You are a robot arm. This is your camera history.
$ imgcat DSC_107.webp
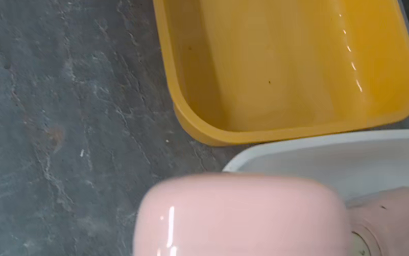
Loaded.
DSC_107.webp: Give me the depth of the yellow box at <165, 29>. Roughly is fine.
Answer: ~27 cm.
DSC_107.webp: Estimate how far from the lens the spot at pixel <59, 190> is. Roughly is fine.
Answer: ~29 cm.
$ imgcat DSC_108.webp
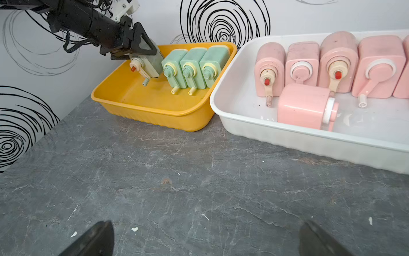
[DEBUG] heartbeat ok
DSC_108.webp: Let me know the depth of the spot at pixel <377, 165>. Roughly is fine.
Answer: ~25 cm.
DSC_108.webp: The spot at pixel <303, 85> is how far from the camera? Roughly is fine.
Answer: ~29 cm.
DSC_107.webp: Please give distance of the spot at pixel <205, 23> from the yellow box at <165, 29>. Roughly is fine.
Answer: ~10 cm.
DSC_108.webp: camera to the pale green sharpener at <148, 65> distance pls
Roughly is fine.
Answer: ~49 cm.
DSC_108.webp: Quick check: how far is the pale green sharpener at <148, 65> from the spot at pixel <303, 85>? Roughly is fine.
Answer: ~37 cm.
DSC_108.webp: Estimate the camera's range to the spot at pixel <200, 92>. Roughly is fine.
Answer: ~49 cm.
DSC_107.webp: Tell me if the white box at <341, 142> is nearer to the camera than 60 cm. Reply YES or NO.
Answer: YES.
